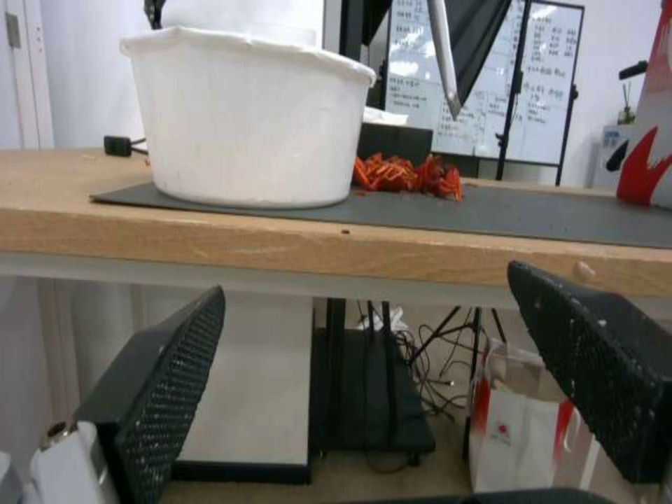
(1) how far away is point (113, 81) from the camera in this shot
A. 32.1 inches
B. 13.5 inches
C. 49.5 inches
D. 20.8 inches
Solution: A
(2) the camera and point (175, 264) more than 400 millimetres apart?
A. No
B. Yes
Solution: A
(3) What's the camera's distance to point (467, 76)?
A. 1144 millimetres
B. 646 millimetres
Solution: A
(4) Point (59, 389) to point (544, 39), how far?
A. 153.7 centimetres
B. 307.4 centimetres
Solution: B
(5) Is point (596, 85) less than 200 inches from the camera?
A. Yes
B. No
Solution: A
